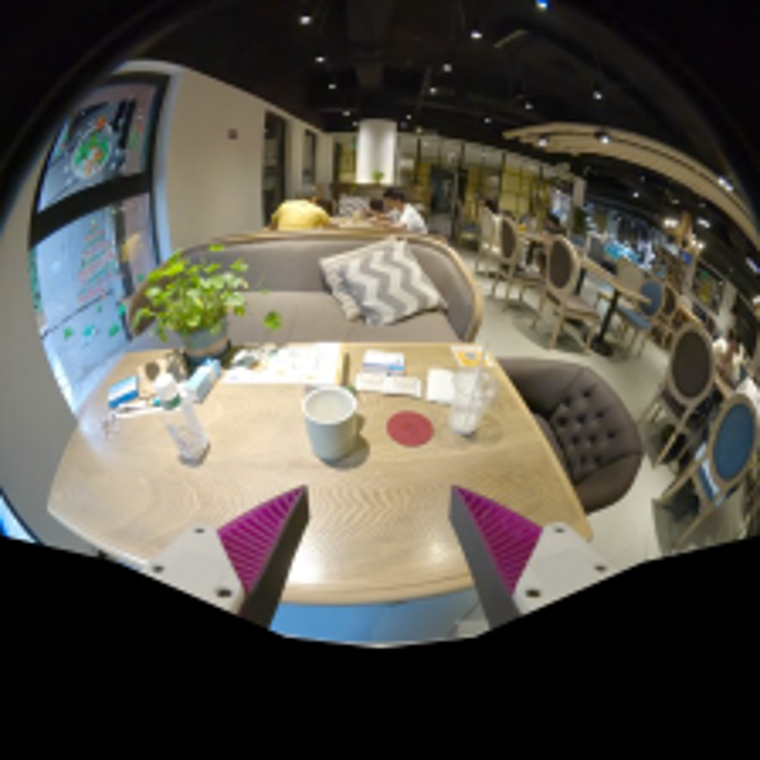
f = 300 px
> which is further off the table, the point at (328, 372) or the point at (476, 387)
It's the point at (476, 387).
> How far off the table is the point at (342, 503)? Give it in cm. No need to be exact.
Its height is 0 centimeters.
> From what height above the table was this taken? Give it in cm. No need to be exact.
The camera is at 42 centimeters.
